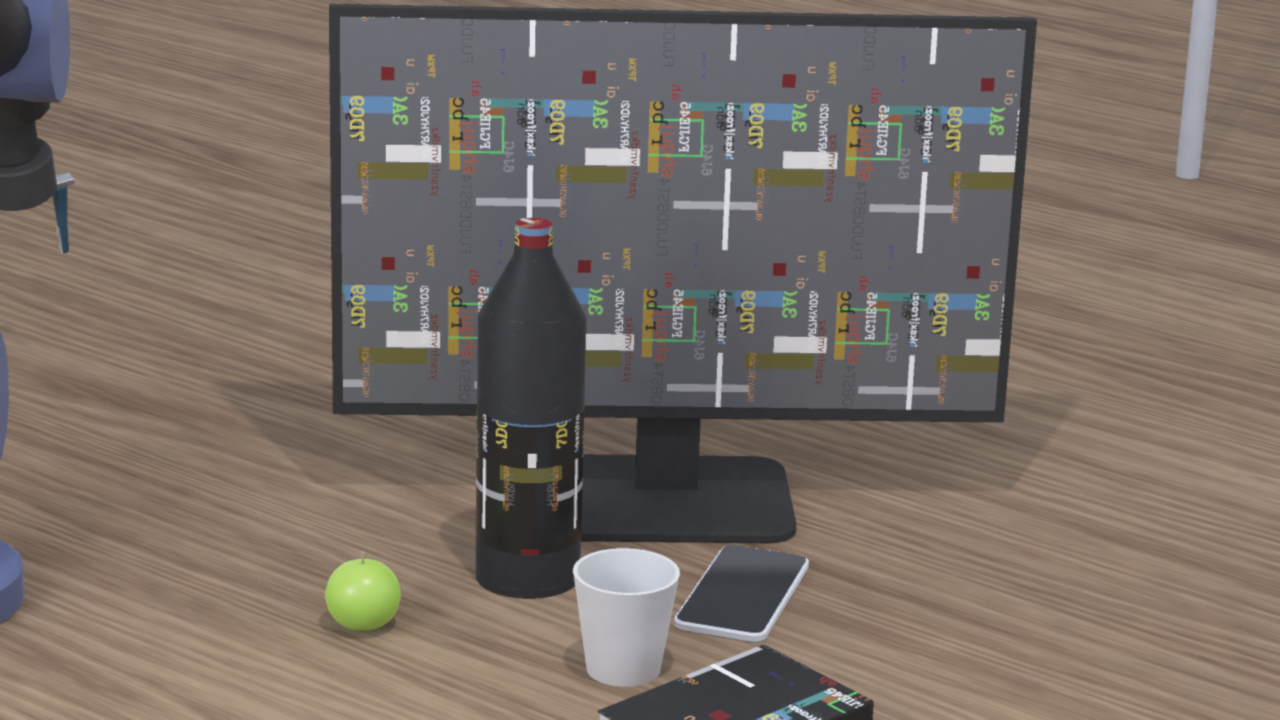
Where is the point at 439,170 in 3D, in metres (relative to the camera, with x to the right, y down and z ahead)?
(-0.169, -0.160, 2.425)

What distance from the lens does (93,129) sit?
353.9 cm

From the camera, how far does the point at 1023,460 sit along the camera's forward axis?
266.4cm

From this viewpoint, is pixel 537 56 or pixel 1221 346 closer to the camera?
pixel 537 56

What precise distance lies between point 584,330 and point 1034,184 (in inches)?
49.65

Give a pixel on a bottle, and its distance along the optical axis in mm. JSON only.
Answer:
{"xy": [530, 424], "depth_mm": 2307}

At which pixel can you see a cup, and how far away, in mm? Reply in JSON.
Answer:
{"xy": [625, 613], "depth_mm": 2192}

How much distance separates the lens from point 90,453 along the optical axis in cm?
261.4

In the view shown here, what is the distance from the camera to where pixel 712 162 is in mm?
2432

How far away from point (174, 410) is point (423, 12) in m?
0.543

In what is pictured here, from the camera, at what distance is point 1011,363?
9.493 ft

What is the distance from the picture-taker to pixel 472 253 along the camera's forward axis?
2.454m

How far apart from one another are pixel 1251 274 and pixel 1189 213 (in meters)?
0.211

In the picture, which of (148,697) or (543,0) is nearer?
(148,697)

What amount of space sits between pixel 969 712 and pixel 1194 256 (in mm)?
1146

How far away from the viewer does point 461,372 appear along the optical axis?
2.493m

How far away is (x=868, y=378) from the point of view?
2.510 meters

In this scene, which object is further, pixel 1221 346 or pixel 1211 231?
pixel 1211 231

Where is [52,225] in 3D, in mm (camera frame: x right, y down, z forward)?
(-655, -150, 3199)
